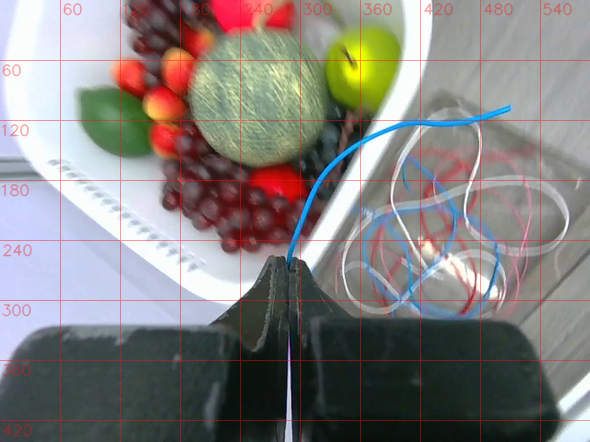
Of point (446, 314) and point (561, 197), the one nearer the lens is point (561, 197).
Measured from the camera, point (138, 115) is 0.375 m away.
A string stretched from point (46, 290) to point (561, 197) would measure 0.518 m.
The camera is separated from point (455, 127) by 0.333 m.
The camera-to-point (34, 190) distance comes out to 0.531 m.
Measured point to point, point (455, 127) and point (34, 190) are 0.573 m apart.
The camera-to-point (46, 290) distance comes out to 0.390 m.
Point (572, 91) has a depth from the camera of 0.297 m.
